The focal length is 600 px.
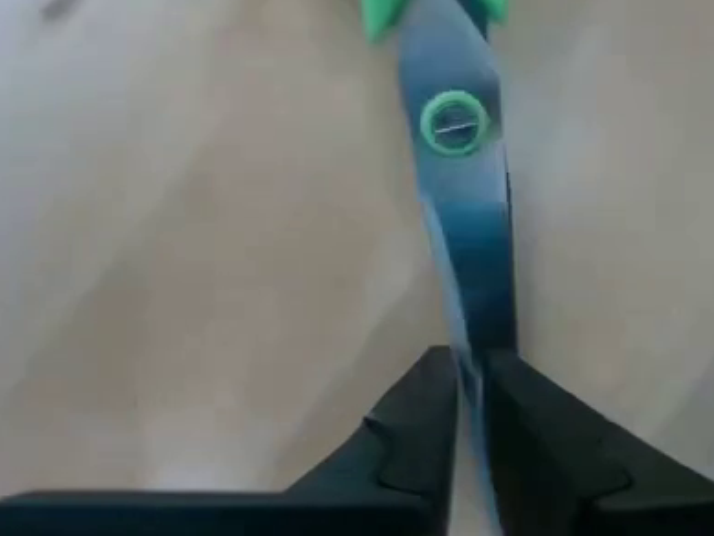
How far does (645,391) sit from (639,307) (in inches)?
0.69

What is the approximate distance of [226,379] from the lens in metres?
0.11

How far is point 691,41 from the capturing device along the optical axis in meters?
0.12

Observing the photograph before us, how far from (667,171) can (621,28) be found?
0.03m

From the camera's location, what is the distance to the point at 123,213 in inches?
4.10

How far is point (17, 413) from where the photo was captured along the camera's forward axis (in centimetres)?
10.3

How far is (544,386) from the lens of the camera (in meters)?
0.09

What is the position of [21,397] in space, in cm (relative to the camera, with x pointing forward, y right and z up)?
(10.3, -5.4, -2.1)

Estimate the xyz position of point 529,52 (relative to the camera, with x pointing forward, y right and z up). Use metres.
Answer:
(0.111, 0.033, 0.041)

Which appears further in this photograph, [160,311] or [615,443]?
[160,311]

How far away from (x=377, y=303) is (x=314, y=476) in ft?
0.16

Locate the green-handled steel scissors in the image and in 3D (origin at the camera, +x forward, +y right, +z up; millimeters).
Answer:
(457, 140), at (105, 18, 23)

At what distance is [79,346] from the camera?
0.341 ft

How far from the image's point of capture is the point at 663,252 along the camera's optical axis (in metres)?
0.12

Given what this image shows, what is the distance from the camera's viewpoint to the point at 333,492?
0.06 metres

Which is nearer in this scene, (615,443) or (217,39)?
(615,443)

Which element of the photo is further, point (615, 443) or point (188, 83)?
point (188, 83)
